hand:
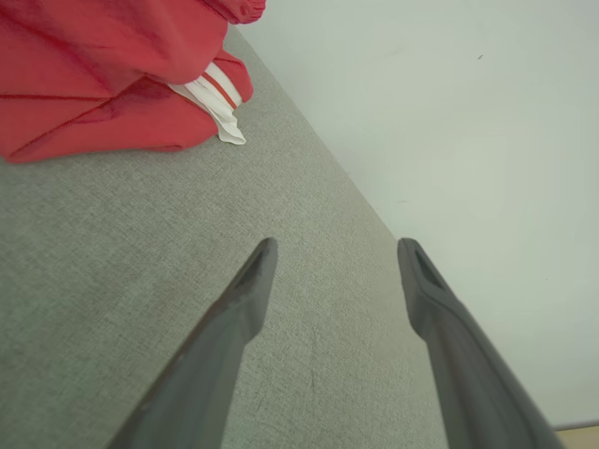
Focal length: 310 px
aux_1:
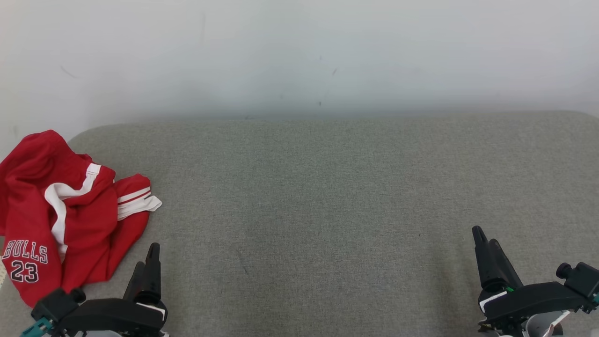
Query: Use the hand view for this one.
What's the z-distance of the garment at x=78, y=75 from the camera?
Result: 13.9 cm
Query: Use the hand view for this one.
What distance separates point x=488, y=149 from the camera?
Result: 51.6 cm
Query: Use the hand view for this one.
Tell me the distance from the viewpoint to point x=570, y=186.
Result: 51.8 cm
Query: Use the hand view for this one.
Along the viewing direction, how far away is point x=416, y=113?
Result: 51.0 cm
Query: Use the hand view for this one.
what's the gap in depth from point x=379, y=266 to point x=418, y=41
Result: 9.8 cm
